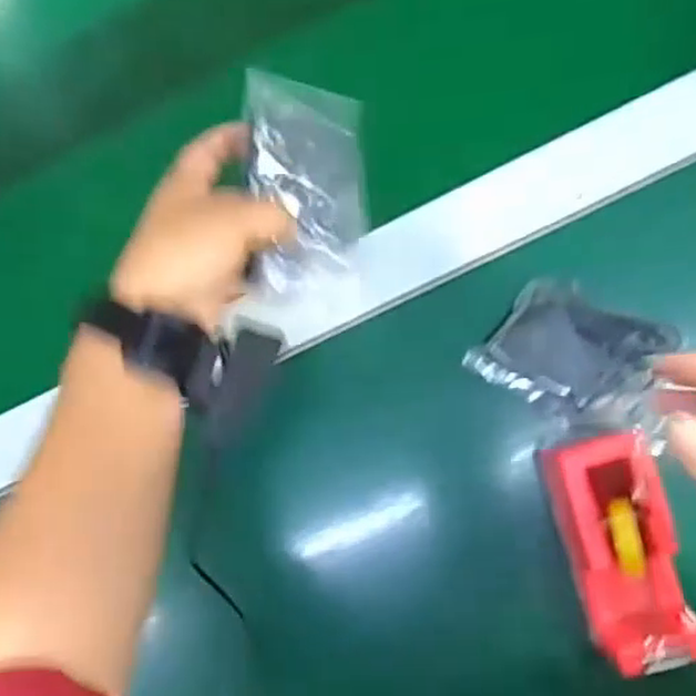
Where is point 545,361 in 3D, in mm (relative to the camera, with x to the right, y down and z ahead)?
(123, 9, 493)

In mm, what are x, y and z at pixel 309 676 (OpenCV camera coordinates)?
(-38, 326, 756)

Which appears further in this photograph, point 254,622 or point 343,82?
point 254,622

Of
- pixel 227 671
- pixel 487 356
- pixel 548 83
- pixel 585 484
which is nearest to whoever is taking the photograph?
pixel 585 484

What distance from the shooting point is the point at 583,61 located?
573mm

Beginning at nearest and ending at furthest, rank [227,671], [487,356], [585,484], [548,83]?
[585,484], [487,356], [548,83], [227,671]

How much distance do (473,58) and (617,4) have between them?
0.101m

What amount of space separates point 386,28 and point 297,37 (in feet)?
0.215

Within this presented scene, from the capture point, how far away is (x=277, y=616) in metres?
0.764

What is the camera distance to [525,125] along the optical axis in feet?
1.966

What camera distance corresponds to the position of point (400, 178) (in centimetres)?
62.4

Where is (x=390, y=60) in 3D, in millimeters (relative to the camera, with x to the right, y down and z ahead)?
(31, -213, 604)

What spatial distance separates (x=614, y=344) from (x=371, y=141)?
9.97 inches

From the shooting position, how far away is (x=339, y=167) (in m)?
0.442

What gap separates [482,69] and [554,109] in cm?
6.1

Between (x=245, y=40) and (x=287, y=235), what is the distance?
245 mm

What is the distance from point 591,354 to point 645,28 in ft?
0.761

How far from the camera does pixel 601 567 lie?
1.397ft

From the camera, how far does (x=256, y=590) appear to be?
0.766m

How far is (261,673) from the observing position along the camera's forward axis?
2.437 feet

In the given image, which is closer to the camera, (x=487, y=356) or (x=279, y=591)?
(x=487, y=356)

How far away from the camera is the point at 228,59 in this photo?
60.4 centimetres
